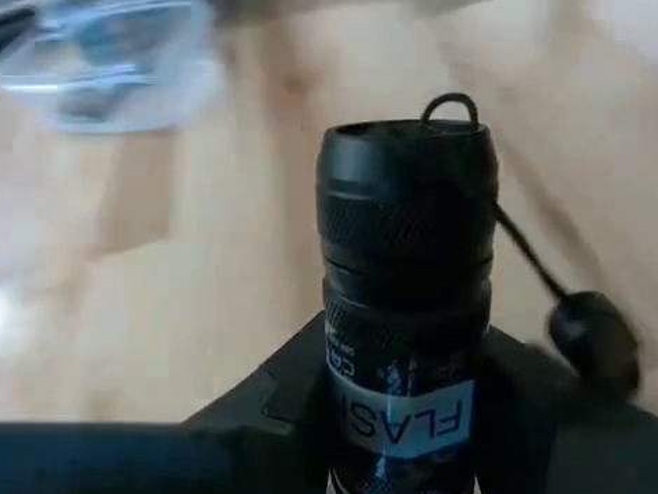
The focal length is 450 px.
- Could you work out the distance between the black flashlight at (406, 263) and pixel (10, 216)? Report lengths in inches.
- about 11.7 inches
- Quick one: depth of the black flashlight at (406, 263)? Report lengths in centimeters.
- about 6.6 centimeters
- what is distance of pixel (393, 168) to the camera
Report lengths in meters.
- about 0.064 meters
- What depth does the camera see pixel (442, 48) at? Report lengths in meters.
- about 0.286 meters
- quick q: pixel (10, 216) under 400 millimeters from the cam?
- yes
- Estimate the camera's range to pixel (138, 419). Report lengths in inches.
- about 6.8 inches
